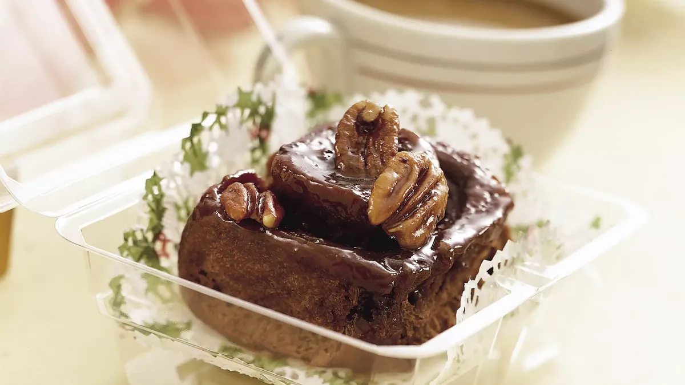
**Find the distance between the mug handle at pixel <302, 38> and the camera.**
0.409 metres, roughly.

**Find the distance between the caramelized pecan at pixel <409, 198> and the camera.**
0.305 metres, roughly.

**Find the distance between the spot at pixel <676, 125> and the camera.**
0.549 metres, roughly.

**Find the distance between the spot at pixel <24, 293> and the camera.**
0.364 metres, roughly.

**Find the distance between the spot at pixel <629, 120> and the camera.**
0.553 metres, roughly.

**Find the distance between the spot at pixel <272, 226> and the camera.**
0.303 metres, roughly.

